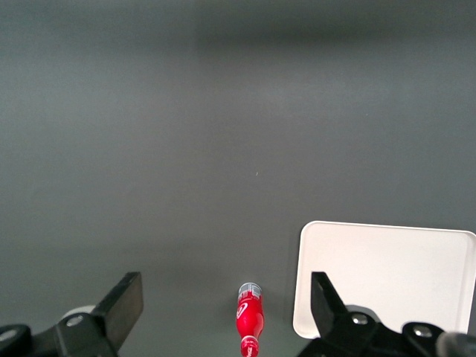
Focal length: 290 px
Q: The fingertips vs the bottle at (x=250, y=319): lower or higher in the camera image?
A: In the camera image, the fingertips appear higher than the bottle at (x=250, y=319).
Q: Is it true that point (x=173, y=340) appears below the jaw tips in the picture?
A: Yes.
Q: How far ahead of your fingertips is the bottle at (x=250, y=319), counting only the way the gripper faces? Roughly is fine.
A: 33 cm more.
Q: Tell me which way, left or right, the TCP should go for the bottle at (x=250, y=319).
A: Easy: right.
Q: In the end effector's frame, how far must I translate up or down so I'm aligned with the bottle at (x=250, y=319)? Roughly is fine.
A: Move the gripper 24 cm down.
